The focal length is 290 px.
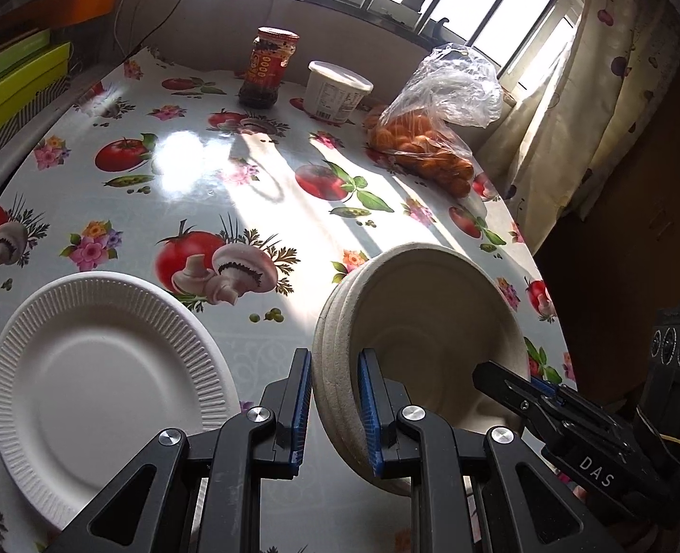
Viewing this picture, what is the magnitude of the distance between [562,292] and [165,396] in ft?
3.89

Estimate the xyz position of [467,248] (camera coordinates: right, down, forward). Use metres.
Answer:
(0.184, -0.041, 0.396)

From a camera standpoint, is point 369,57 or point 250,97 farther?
point 369,57

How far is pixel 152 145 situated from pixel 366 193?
279 millimetres

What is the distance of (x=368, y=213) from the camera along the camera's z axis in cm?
34.6

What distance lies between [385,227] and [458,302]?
18.3 cm

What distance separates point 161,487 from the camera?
45 mm

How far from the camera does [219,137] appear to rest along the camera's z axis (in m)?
0.32

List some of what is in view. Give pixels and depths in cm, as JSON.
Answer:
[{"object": "red label", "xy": [267, 70], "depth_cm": 35.9}, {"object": "white lidded plastic tub", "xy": [336, 93], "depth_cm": 41.7}]

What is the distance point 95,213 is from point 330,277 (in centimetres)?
23.4

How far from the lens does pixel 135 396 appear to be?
138 millimetres

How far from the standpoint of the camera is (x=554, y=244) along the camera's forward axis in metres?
0.91

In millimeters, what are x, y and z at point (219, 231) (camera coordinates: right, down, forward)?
(-107, -41, 243)

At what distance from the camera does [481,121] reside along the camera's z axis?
34.7cm

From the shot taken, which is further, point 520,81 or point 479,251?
point 520,81

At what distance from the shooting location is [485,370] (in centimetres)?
15.1

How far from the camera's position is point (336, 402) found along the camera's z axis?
98mm

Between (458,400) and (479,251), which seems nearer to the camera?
(458,400)
